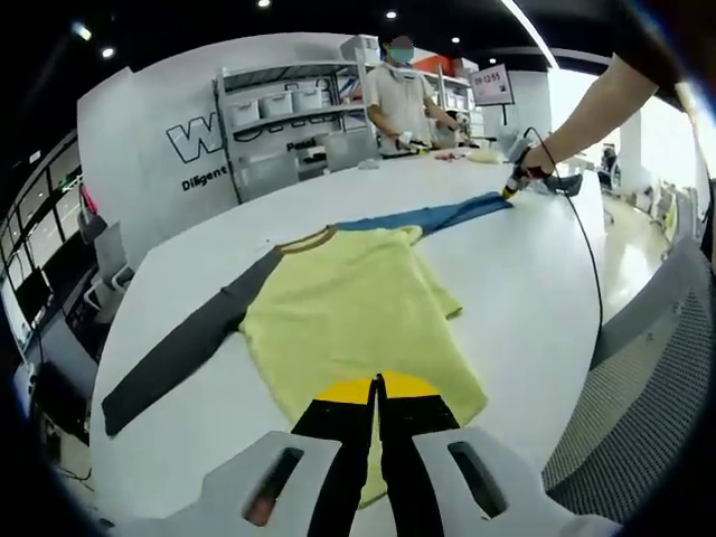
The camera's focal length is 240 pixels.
estimated depth of pixel (x=262, y=172): 1766mm
estimated depth of pixel (x=200, y=330): 271mm
deeper object, the white table at pixel (x=526, y=291) vs pixel (x=369, y=133): pixel (x=369, y=133)
which farther pixel (x=451, y=97) or pixel (x=323, y=316): pixel (x=451, y=97)
